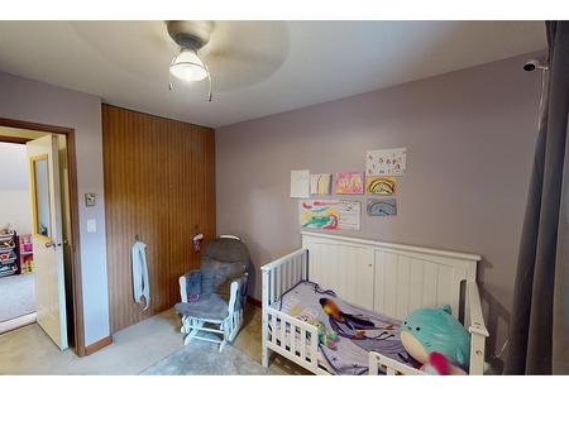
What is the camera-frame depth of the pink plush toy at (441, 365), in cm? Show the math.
Edge pixels: (422, 367), (467, 374)
Real size parallel to the image plane ≈ 24.5 cm
Apparent size = √((467 − 422)² + (374 − 367)²) = 46 px
Focal length ≈ 220 px
Depth = focal length × real size ÷ apparent size = 220 × 24.5 ÷ 46 = 117.2 cm
